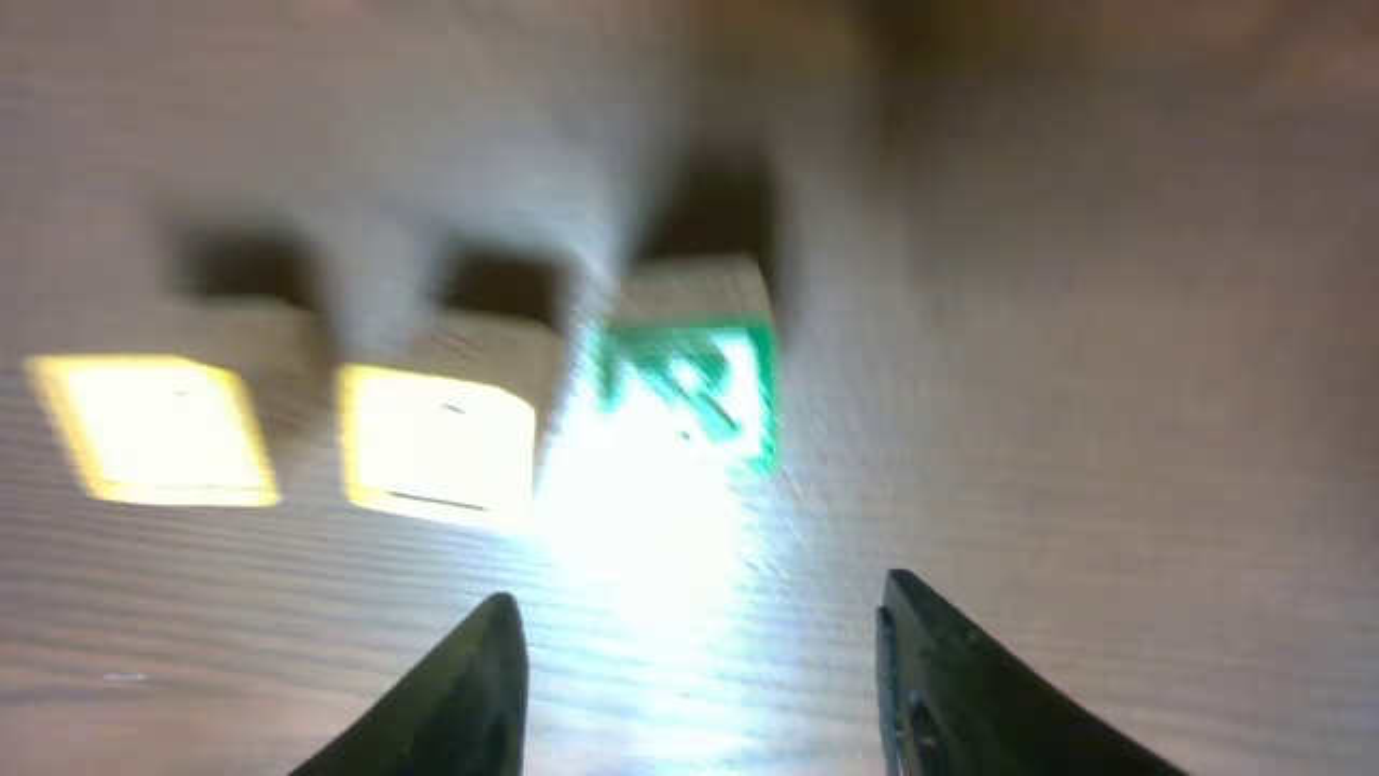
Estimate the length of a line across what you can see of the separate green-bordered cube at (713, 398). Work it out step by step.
Real span: about 3.1 cm
Endpoints: (602, 403), (777, 396)
Apparent span = sqrt((777 - 602)^2 + (403 - 396)^2) = 175 px
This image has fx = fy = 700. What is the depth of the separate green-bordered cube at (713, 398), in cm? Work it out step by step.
Depth = focal length * real span / apparent span = 700 * 3.1 / 175 = 12.4 cm
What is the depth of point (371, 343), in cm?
15.2
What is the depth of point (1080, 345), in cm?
14.5
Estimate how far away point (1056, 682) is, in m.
0.185
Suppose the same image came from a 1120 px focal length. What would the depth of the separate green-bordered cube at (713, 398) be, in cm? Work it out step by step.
Depth = focal length * real span / apparent span = 1120 * 3.1 / 175 = 19.8 cm
